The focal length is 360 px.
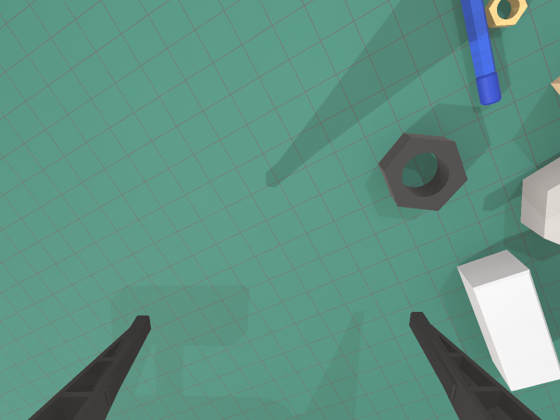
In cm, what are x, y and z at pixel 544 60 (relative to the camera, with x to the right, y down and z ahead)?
(11.5, -6.5, 15.6)

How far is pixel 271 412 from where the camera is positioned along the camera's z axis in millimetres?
240

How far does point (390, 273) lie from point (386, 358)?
0.058m

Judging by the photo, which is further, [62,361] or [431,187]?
[62,361]

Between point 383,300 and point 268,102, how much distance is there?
0.412 ft

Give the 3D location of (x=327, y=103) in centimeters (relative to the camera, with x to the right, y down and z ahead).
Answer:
(2.3, -5.1, 17.2)

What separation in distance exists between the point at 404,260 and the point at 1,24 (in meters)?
0.237

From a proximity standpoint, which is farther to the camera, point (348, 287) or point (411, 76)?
point (348, 287)

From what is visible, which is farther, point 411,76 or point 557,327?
point 557,327

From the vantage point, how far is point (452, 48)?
0.159 meters

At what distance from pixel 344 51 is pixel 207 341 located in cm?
18.4

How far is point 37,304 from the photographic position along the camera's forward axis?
0.758 feet

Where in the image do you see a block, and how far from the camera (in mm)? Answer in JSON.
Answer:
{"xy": [511, 320], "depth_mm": 172}

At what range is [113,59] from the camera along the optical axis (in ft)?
0.577

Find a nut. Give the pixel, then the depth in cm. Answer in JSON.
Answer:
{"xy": [441, 180], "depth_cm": 16.7}

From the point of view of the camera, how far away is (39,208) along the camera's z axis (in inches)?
8.18

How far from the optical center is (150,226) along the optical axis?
204 mm

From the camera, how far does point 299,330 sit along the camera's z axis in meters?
0.216

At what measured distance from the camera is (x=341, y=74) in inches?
6.57
